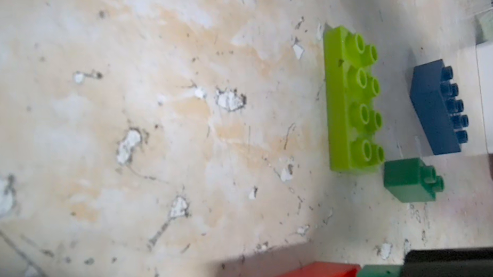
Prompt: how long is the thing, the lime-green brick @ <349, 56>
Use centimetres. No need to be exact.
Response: 6 centimetres

